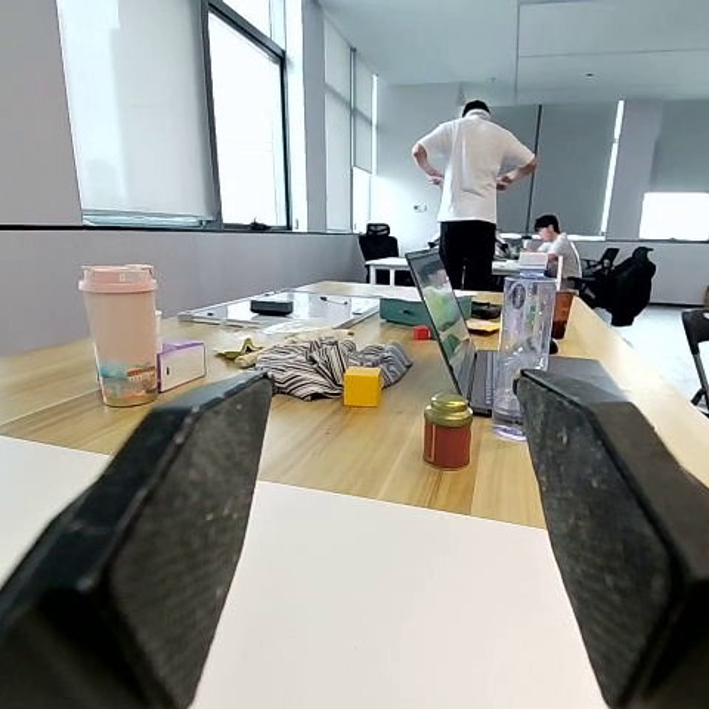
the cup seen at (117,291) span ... 185mm
